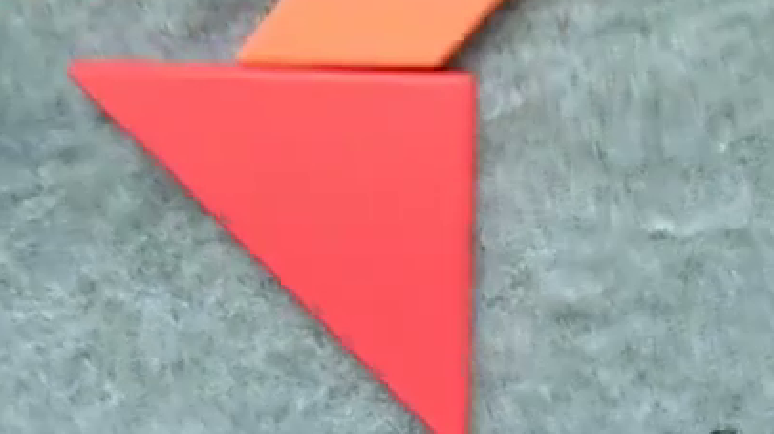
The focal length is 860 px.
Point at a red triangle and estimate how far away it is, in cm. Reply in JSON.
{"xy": [339, 173], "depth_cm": 14.6}
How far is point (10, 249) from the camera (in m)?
0.165
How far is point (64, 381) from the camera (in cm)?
17.3
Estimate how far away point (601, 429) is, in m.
0.168
